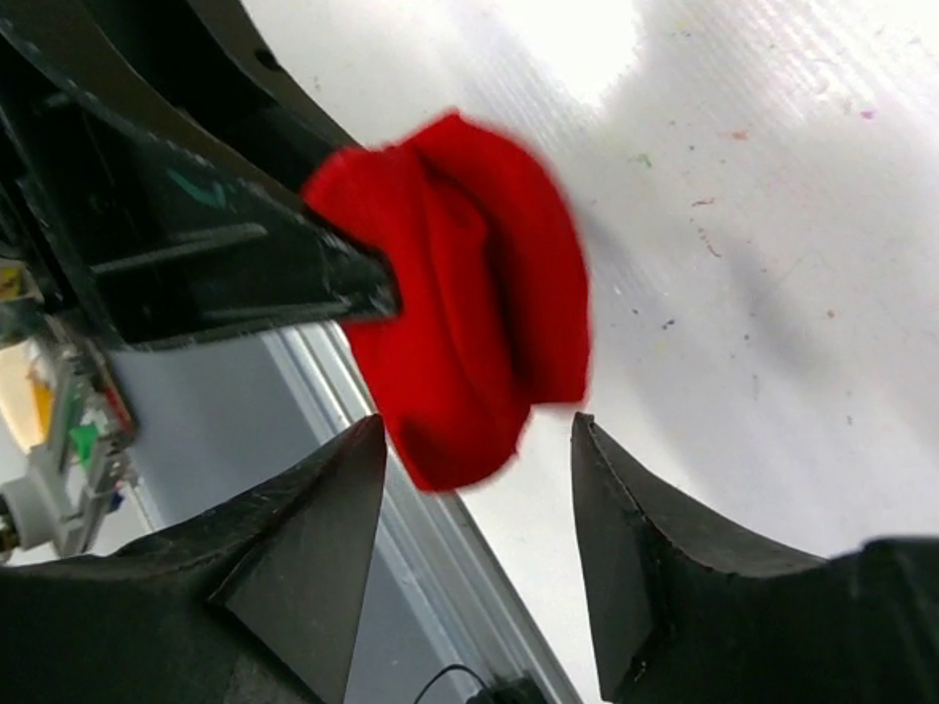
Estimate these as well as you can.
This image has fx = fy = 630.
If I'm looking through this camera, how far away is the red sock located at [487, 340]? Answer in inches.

5

